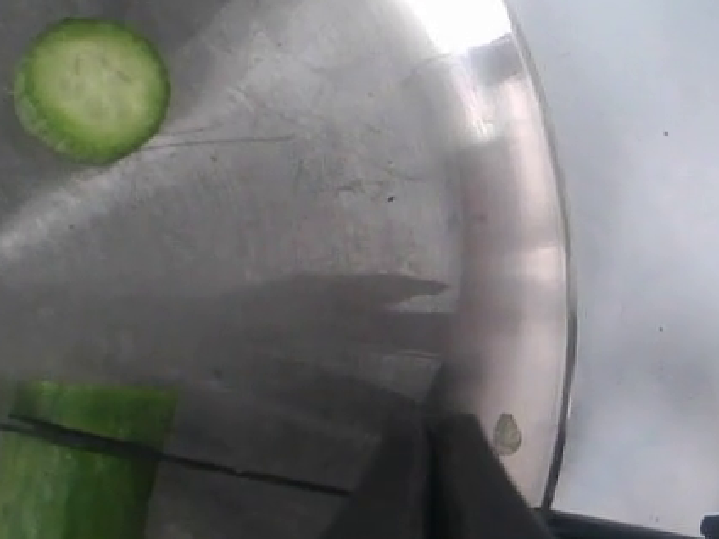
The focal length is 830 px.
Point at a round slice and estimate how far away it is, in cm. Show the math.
Position in the image: (92, 78)
Edges: (53, 149), (132, 30)
Size in the image = √((132 - 53)² + (149 - 30)²) = 143 px
Physical size ≈ 2.7 cm
Distance from the camera = focal length · physical size / size in the image = 830 · 2.7 / 143 = 15.7 cm
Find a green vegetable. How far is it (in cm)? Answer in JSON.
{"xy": [65, 511], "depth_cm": 12.7}
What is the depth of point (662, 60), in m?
0.256
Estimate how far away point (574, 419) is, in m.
0.220
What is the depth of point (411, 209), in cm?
19.3
